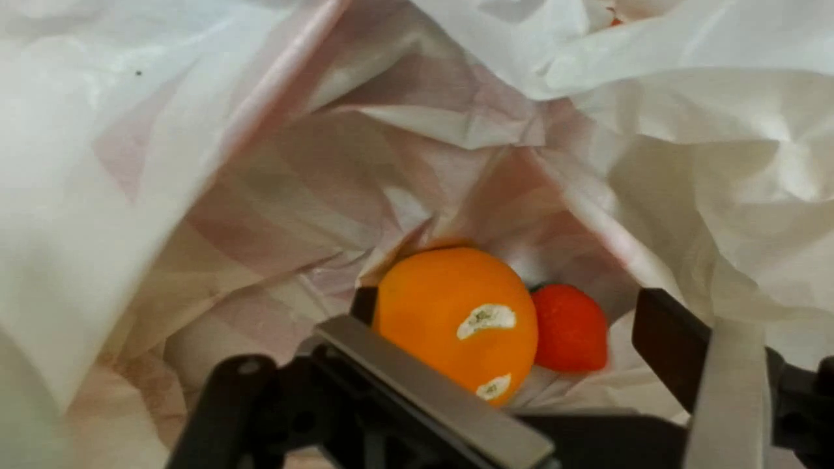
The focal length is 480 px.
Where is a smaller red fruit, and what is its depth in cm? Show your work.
Position in the image: (573, 332)
Endpoints: (568, 285), (573, 374)
Size in pixels = √((573 - 568)² + (374 - 285)²) = 89 px
Real size ≈ 4.5 cm
Depth = focal length × real size / size in pixels = 480 × 4.5 / 89 = 24.3 cm
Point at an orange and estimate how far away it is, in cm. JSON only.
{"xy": [449, 312], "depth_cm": 19.1}
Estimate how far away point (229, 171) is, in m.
0.207
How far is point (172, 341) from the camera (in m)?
0.219
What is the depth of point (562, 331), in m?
0.232
